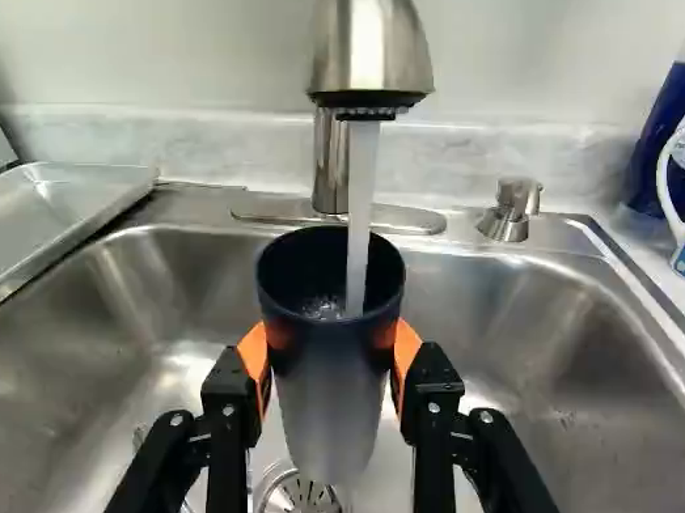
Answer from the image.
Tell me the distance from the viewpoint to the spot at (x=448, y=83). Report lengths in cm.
That's 39.1cm.

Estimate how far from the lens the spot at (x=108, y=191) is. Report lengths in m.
Approximately 0.426m.

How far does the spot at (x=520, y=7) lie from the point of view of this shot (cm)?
34.6cm, roughly.

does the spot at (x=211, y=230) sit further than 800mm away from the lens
no

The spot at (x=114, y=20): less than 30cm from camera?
no

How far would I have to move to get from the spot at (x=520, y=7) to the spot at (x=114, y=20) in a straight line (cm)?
Around 47.1cm.

